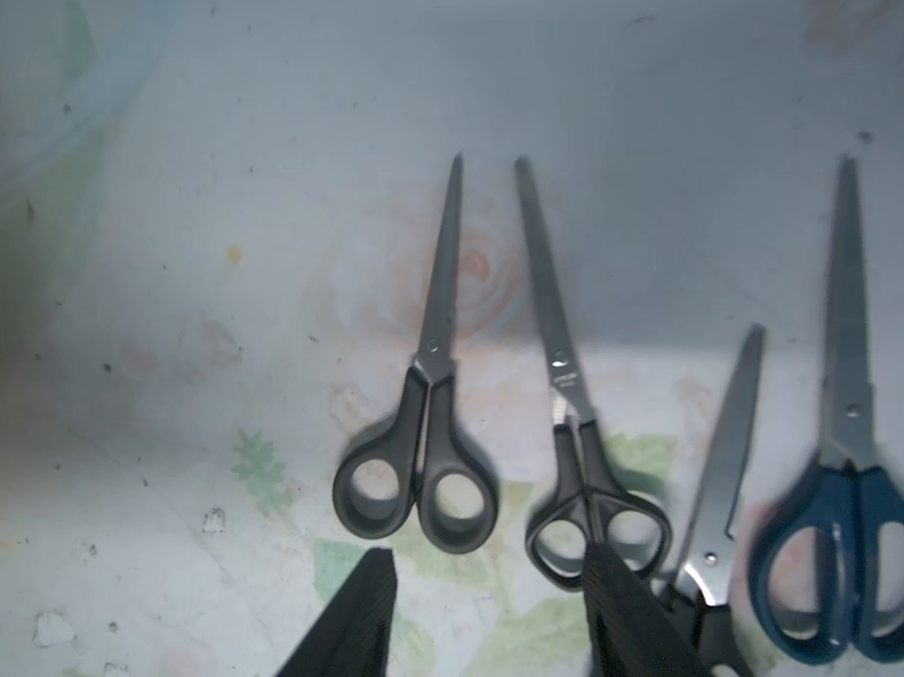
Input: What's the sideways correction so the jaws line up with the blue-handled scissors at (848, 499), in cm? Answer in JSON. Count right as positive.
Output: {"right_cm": 13.5}
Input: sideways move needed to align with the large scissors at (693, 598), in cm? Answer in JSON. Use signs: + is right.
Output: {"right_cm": 8.6}
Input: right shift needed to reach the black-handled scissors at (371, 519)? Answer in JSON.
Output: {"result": false}
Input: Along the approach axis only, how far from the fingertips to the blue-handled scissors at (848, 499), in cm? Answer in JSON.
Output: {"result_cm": 4.3}
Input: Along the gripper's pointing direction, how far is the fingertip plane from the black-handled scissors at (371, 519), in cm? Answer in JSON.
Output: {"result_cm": 5.3}
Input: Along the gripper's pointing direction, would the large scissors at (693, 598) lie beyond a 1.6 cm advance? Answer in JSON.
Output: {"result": true}
